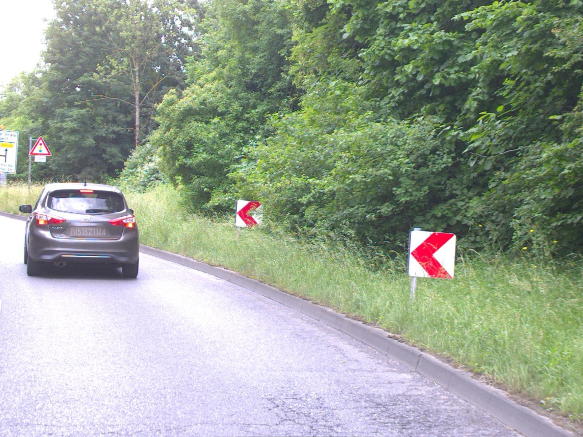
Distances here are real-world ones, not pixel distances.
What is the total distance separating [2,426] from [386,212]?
1115cm

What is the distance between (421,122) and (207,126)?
535 inches

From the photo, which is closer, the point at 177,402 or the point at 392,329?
the point at 177,402

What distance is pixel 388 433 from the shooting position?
8122 millimetres

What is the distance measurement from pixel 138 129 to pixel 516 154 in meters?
51.7

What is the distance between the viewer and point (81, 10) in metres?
67.7

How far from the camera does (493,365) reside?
937cm

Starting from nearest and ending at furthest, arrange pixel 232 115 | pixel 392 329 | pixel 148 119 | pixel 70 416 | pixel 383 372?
pixel 70 416 < pixel 383 372 < pixel 392 329 < pixel 232 115 < pixel 148 119

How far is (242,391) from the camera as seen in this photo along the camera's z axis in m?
9.55

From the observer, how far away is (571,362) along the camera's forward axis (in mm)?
8494

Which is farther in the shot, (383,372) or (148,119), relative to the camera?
(148,119)

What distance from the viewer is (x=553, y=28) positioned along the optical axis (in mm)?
13704

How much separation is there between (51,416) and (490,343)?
11.6ft

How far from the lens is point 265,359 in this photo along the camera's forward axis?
11.3m

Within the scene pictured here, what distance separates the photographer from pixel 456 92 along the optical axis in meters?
18.7

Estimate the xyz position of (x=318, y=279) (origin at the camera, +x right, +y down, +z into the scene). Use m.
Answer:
(0.35, 0.78, 16.06)

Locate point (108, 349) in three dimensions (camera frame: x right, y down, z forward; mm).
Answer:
(-1737, 1230, 11821)

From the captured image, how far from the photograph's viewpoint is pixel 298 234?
1861 cm

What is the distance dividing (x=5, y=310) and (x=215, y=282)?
5.86 metres

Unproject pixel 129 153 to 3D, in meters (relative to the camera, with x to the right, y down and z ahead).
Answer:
(-8.76, -3.50, 67.59)

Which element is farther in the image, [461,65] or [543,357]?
[461,65]

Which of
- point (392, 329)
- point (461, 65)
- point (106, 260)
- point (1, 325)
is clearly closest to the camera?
point (392, 329)

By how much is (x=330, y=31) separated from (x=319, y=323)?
1180 centimetres
